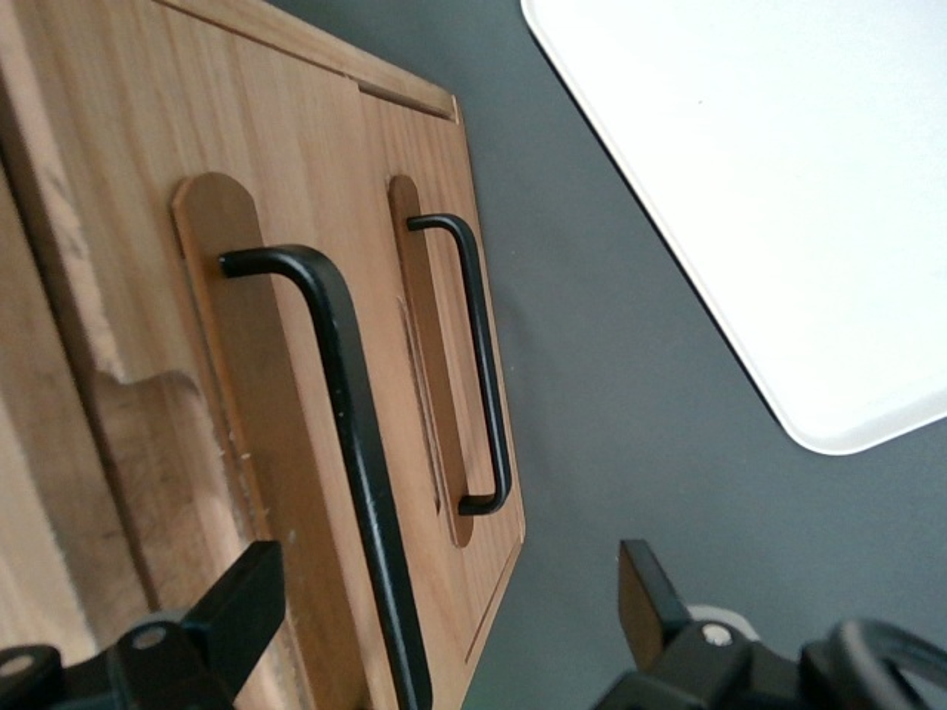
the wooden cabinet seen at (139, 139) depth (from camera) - 134 millimeters
